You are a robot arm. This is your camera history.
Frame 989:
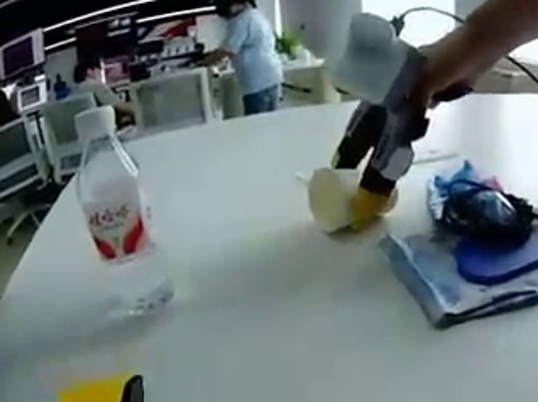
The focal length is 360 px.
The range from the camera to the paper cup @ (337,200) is 35.3 cm.
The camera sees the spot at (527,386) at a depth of 16.5 cm.
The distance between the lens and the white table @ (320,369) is 22.2 cm.
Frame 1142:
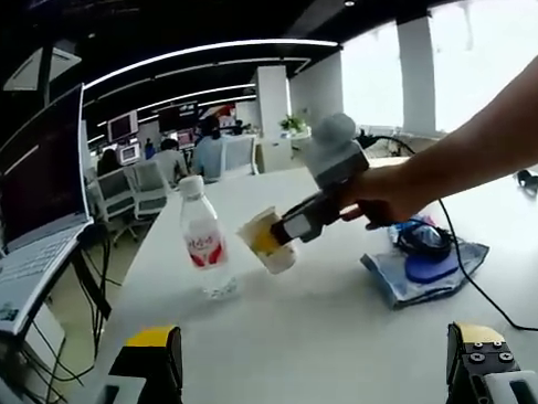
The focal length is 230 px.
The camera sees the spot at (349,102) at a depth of 420.9 cm.
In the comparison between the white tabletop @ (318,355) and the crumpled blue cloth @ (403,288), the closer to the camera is the white tabletop.
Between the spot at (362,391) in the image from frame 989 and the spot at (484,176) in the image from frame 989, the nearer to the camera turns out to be the spot at (362,391) in the image from frame 989.
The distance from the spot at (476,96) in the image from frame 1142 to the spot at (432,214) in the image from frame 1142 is 251.1 cm.
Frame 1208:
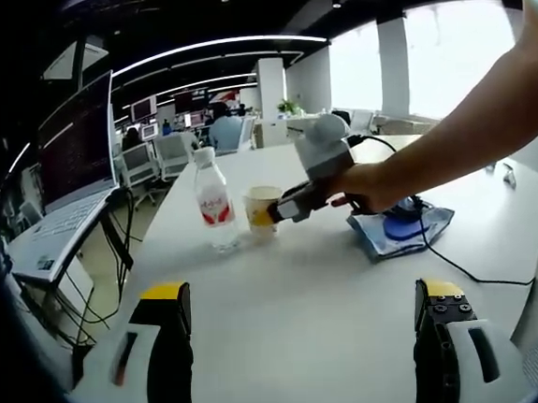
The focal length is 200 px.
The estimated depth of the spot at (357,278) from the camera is 24.3 cm.
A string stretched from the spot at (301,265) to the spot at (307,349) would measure 13.6 cm.
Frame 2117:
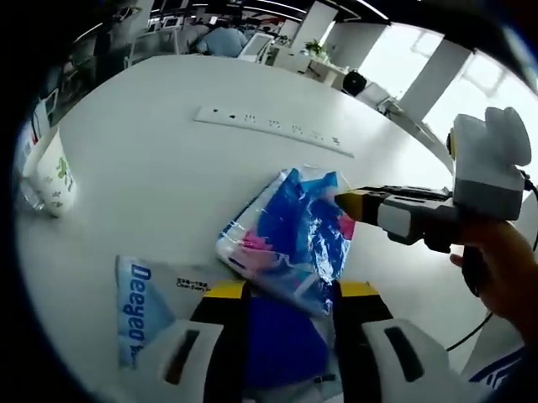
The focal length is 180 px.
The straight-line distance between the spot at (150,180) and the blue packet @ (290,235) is 15.4 cm.
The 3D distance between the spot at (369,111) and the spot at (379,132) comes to 26.4 cm.
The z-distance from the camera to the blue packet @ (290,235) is 14.2 cm.
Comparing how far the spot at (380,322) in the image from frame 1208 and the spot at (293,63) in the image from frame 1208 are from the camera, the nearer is the spot at (380,322) in the image from frame 1208.
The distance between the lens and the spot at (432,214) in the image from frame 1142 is 47.5 cm.
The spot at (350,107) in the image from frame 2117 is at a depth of 57.6 cm.
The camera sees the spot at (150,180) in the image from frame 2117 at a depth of 14.5 cm.
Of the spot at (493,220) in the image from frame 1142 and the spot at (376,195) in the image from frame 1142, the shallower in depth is the spot at (376,195) in the image from frame 1142.
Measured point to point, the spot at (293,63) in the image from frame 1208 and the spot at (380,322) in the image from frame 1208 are 709.6 cm apart.
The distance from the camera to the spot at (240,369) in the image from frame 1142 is 20.3 cm.
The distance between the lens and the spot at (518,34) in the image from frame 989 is 22.1 cm.
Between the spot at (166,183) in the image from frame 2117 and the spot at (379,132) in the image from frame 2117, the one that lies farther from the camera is the spot at (379,132) in the image from frame 2117.
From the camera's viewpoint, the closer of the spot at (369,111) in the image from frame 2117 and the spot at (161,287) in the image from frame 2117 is the spot at (161,287) in the image from frame 2117.
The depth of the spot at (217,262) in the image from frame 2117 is 12.2 cm.
